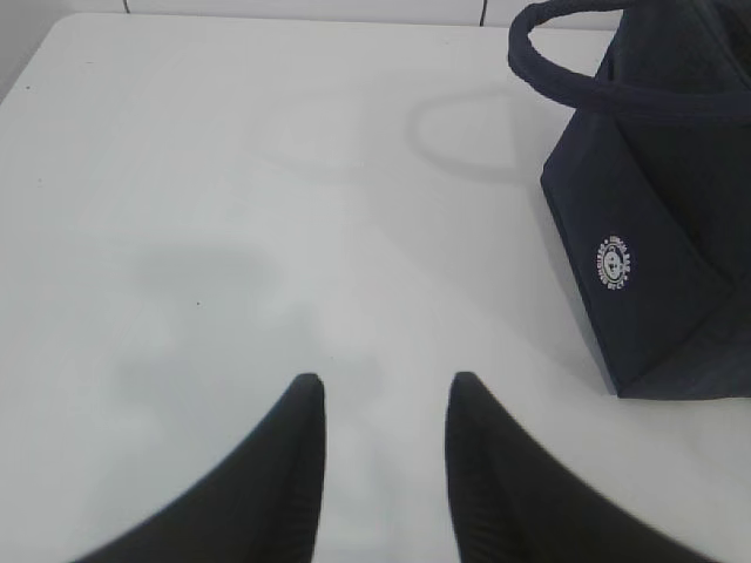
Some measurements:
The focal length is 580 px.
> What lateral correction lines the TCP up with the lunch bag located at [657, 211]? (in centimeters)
11.5 centimeters to the right
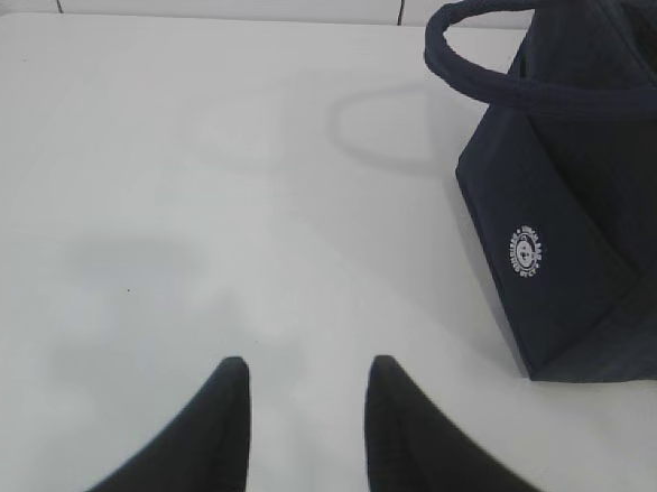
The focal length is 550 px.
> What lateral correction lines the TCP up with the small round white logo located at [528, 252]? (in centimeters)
11.2 centimeters to the right
